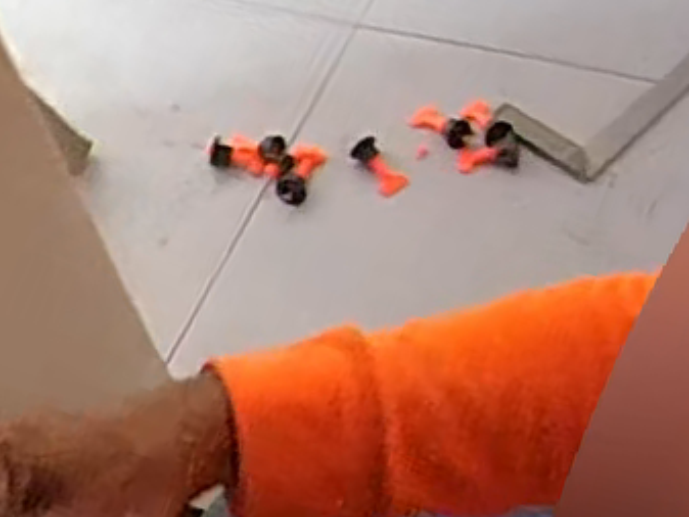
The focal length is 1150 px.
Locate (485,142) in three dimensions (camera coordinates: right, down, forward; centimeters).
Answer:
(15.3, -12.7, 124.4)

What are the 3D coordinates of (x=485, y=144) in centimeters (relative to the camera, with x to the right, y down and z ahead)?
(15.3, -12.5, 124.4)

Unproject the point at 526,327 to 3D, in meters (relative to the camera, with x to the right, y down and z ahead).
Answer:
(0.080, 0.030, 0.504)

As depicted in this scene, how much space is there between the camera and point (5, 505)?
41.7 cm

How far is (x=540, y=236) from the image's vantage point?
1.188 meters

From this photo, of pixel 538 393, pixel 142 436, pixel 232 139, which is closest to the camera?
pixel 142 436

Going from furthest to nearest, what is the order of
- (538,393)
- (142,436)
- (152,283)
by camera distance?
1. (152,283)
2. (538,393)
3. (142,436)

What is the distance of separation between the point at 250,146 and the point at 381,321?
0.275 metres

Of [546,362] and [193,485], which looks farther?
[546,362]

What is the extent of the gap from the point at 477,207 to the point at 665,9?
1.702 ft

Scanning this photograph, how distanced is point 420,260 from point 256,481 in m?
0.754

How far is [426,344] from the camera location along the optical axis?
19.46 inches

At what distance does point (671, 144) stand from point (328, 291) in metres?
0.407

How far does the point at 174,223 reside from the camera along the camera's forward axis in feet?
4.009

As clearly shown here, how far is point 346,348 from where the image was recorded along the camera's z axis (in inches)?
19.00

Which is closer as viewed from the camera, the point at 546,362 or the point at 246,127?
the point at 546,362

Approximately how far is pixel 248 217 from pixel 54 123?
0.249 meters

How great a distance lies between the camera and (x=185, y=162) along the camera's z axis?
128.8cm

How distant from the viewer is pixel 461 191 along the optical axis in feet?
4.035

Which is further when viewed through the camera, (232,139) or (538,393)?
(232,139)

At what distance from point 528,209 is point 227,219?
317 mm

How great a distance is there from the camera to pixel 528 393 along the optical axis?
491mm

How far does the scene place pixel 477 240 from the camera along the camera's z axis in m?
1.201
